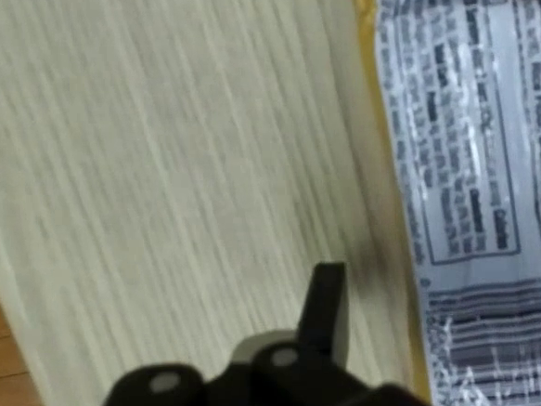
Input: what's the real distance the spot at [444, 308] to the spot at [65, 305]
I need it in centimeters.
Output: Around 10.1 centimeters, point to point.
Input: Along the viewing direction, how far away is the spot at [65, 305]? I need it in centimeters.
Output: Around 19.0 centimeters.
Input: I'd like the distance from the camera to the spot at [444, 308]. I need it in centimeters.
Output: The depth is 14.2 centimeters.
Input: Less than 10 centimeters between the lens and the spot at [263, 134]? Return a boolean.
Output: False
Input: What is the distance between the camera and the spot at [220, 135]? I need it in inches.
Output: I'd estimate 6.7 inches.
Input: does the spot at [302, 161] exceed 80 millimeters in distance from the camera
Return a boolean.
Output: True
